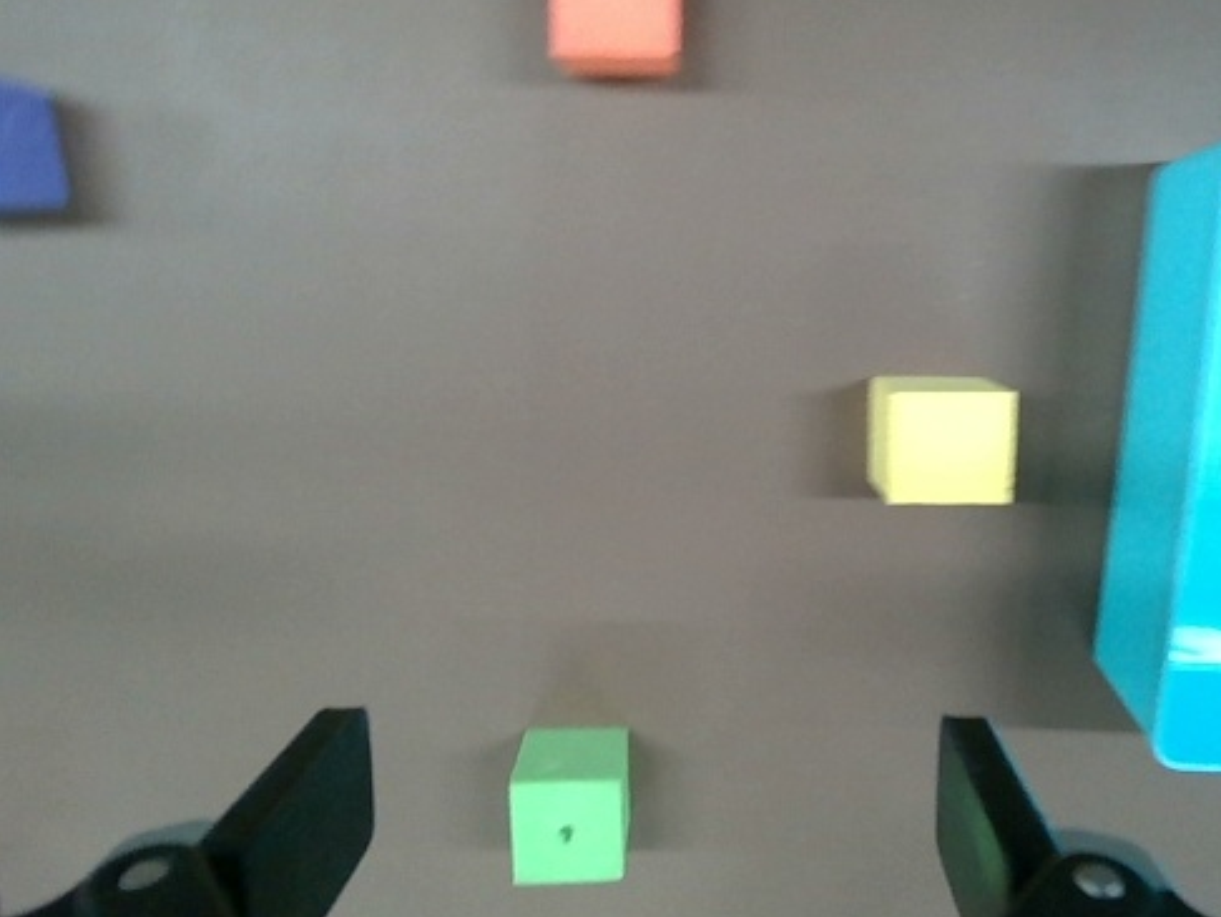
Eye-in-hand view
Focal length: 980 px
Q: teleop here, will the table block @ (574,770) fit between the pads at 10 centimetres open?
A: Yes.
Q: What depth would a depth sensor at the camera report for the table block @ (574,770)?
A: 53.7 centimetres.
